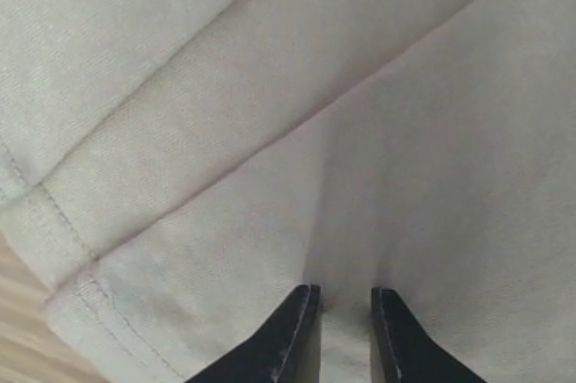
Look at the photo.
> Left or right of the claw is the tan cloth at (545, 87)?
Right.
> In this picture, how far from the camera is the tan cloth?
4.9 inches.
